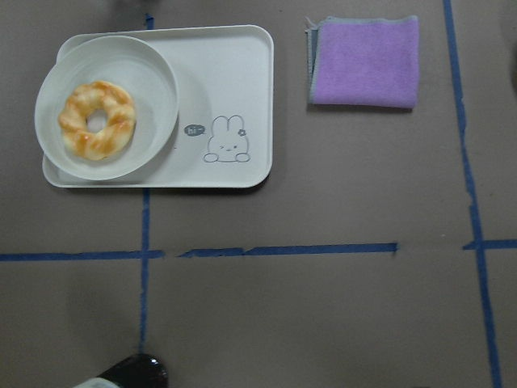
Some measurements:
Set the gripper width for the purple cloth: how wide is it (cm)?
13.4
